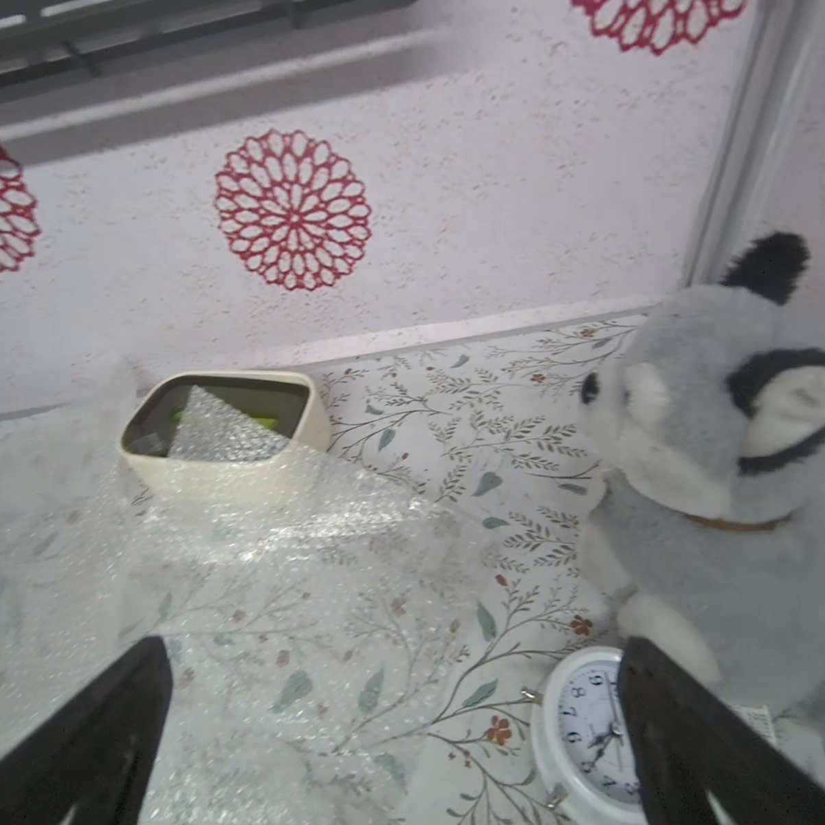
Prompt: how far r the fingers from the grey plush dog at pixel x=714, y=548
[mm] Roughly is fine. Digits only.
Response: 225

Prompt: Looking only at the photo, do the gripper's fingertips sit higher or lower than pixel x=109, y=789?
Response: higher

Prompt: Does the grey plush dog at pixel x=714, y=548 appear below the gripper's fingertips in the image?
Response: no

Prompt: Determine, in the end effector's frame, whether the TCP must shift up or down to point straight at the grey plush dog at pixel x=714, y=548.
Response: down

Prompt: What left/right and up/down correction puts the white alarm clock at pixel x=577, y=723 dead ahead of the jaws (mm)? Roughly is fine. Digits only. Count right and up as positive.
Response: 106, -189

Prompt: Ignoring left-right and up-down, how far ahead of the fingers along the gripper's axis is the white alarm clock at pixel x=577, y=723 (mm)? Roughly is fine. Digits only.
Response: 102

